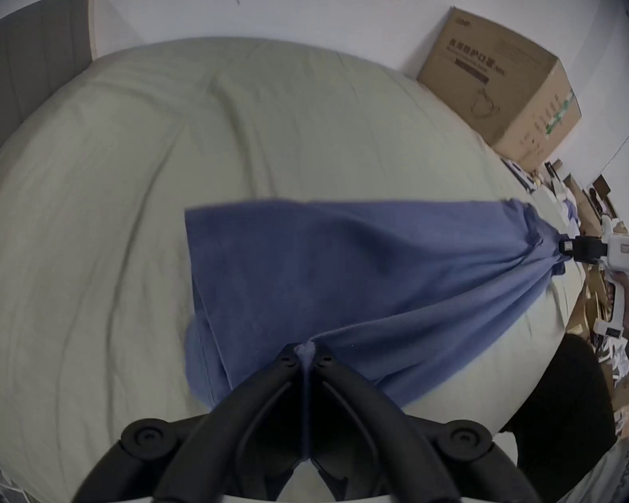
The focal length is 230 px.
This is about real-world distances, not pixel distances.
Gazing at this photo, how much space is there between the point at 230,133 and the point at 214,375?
0.782 feet

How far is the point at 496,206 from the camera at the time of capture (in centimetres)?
32.7

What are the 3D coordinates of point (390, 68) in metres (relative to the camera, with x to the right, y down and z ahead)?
(0.364, -0.856, 0.800)

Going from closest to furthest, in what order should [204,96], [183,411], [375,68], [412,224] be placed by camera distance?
[183,411] < [412,224] < [204,96] < [375,68]

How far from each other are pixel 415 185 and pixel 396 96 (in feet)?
1.35

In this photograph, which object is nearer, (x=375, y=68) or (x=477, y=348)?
(x=477, y=348)

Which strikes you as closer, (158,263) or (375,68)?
(158,263)

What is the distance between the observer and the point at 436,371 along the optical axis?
5.92 inches

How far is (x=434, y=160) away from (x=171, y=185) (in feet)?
1.24

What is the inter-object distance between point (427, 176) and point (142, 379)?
37.8cm

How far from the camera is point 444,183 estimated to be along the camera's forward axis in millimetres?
298

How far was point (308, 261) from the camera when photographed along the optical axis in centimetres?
16.6

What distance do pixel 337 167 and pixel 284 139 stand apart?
7.1 cm

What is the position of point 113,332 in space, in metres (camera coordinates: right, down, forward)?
(-0.132, 0.054, 0.104)

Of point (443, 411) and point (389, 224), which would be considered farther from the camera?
point (389, 224)

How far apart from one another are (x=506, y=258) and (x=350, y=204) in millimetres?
246

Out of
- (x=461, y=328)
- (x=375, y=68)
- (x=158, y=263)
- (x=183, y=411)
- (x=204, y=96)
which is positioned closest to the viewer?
(x=183, y=411)

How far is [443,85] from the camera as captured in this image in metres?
0.75

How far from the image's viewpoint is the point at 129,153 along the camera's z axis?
17.4 cm

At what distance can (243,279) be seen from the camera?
14.6 cm

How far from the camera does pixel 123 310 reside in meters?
0.11

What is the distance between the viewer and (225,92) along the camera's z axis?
10.86 inches

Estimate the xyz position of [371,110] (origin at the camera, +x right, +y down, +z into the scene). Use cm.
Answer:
(10.8, -26.3, 36.4)
